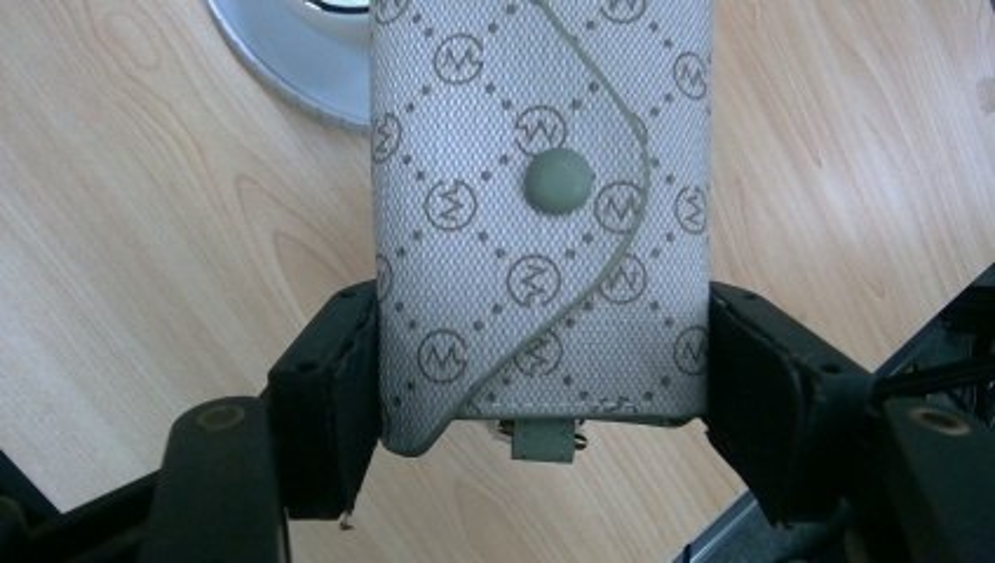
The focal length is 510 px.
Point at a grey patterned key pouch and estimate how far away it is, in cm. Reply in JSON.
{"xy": [540, 144], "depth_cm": 8.0}
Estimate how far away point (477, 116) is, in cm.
8.0
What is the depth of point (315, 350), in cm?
7.2
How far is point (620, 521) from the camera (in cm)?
27.9
